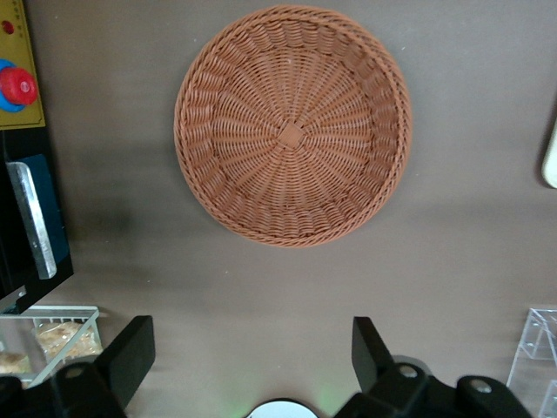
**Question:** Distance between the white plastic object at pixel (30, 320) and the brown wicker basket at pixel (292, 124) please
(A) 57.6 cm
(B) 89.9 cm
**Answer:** A

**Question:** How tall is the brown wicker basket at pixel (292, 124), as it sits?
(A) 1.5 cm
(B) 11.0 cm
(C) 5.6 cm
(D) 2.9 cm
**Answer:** C

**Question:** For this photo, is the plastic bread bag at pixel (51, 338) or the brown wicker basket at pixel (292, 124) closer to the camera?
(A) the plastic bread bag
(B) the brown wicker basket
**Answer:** B

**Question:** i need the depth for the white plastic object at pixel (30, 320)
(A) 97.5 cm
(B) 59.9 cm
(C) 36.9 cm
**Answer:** B

